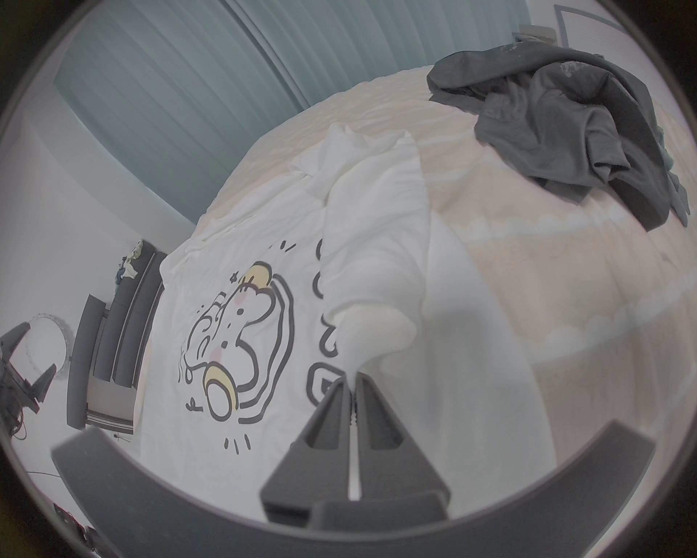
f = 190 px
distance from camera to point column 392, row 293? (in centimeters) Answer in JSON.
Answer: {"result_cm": 9}
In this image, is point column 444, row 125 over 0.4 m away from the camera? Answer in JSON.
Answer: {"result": false}
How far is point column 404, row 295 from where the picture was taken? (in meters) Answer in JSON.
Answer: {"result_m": 0.09}
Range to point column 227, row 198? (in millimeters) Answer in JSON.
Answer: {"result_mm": 432}
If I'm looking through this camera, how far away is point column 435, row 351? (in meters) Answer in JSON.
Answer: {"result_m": 0.09}
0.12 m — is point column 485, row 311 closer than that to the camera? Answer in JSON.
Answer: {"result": true}
